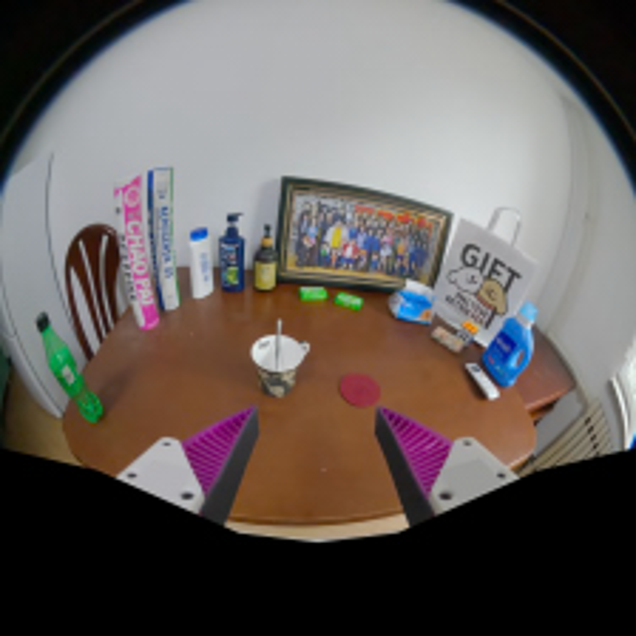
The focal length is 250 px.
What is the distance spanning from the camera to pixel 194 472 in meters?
0.075

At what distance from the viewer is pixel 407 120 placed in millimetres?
611

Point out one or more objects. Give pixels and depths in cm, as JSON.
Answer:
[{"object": "pink coaster", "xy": [359, 390], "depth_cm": 51.7}, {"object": "small white cup", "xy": [279, 359], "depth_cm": 48.6}, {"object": "round wooden bench", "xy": [171, 398], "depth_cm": 41.5}, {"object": "gift bag", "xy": [484, 285], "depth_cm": 65.3}, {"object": "blue bottle", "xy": [509, 347], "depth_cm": 53.9}]

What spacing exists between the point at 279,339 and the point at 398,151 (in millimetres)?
739

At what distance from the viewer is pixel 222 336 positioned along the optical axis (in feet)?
1.926

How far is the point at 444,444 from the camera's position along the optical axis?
0.098m

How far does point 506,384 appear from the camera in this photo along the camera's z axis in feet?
1.792

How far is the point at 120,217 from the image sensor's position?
14.51 inches

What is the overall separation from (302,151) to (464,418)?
88.9cm

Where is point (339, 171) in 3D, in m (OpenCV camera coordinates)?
(0.069, -0.484, 0.725)

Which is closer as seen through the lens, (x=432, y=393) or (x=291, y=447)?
(x=291, y=447)

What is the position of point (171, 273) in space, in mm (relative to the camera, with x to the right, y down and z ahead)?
(-396, -117, 581)

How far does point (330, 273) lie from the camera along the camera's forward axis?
84.9cm

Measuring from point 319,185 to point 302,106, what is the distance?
0.299m

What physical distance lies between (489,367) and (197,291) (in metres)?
0.913

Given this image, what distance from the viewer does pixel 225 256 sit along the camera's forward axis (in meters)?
0.680

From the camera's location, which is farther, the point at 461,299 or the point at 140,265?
the point at 461,299
